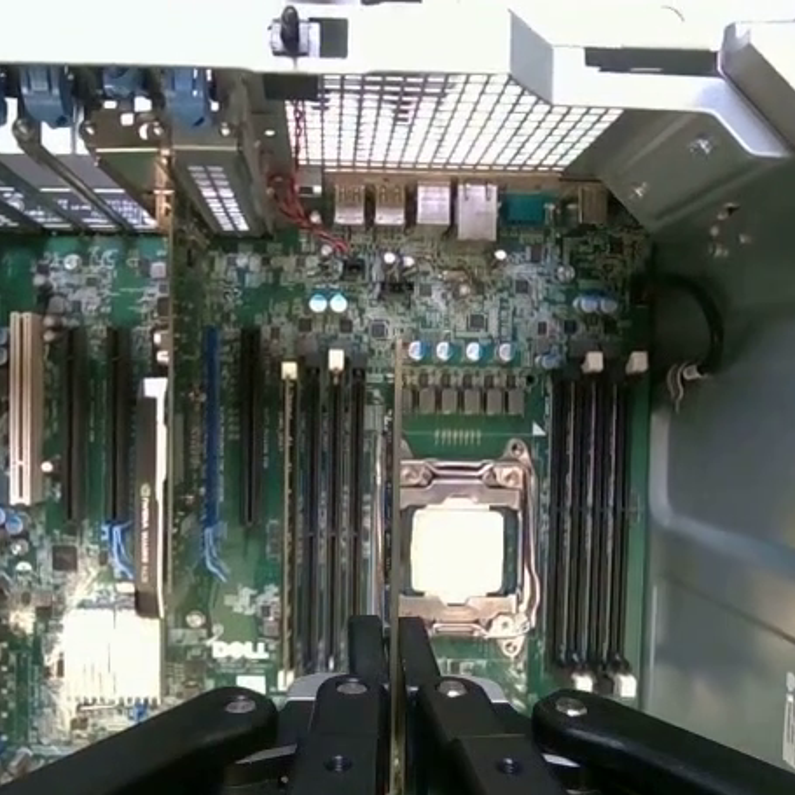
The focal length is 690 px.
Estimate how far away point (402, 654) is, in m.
0.130
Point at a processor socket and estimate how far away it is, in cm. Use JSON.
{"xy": [469, 511], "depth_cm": 31.7}
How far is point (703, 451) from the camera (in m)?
0.285
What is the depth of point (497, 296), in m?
0.320
